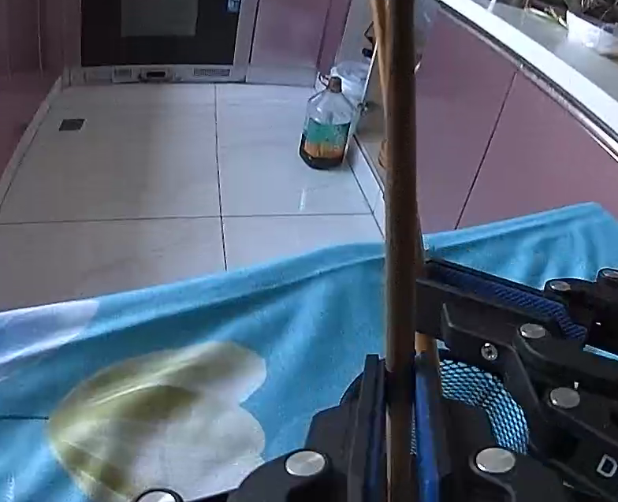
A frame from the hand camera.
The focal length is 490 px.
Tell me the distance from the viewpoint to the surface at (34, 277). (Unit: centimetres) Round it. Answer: 125 centimetres
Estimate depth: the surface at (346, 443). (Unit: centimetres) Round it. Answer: 9 centimetres
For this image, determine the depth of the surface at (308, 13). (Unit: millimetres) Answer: 2096 millimetres
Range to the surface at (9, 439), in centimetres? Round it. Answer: 24 centimetres
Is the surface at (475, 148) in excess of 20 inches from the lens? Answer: yes
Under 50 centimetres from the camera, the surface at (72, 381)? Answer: yes
